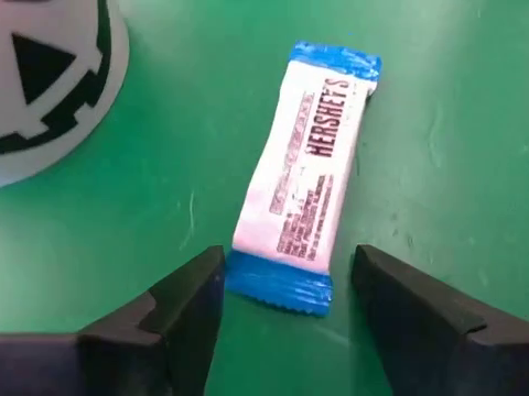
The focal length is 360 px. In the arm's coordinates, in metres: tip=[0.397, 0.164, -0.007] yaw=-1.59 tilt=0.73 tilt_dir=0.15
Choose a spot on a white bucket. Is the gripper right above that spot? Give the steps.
White bucket: pixel (7, 99)
Going straight down, the gripper lands at: (295, 263)
Offset right in the picture ~ -0.080 m
Offset up in the picture ~ 0.043 m
Picture right, in the arm's axes = (cos(yaw), sin(yaw)) = (cos(-1.59), sin(-1.59)) = (-0.019, -1.000)
Picture up, in the arm's axes = (-sin(yaw), cos(yaw)) = (1.000, -0.019)
Move = offset right * picture right + offset up * picture up = -0.080 * (-0.019, -1.000) + 0.043 * (1.000, -0.019) = (0.045, 0.079) m
Goal = tip + move = (0.397, 0.164) + (0.045, 0.079) = (0.442, 0.243) m
Distance to move = sqrt(0.045**2 + 0.079**2) = 0.091 m
Lined up (within 0.02 m)? 0.091 >= 0.02, so no
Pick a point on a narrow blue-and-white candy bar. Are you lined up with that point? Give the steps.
Narrow blue-and-white candy bar: pixel (304, 176)
Going straight down, the gripper lands at: (295, 263)
Offset right in the picture ~ 0.005 m
Offset up in the picture ~ 0.024 m
Picture right, in the arm's axes = (cos(yaw), sin(yaw)) = (cos(-1.59), sin(-1.59)) = (-0.019, -1.000)
Picture up, in the arm's axes = (-sin(yaw), cos(yaw)) = (1.000, -0.019)
Move = offset right * picture right + offset up * picture up = 0.005 * (-0.019, -1.000) + 0.024 * (1.000, -0.019) = (0.024, -0.005) m
Goal = tip + move = (0.397, 0.164) + (0.024, -0.005) = (0.421, 0.159) m
Distance to move = sqrt(0.024**2 + (-0.005)**2) = 0.025 m
Lined up (within 0.02 m)? 0.025 >= 0.02, so no
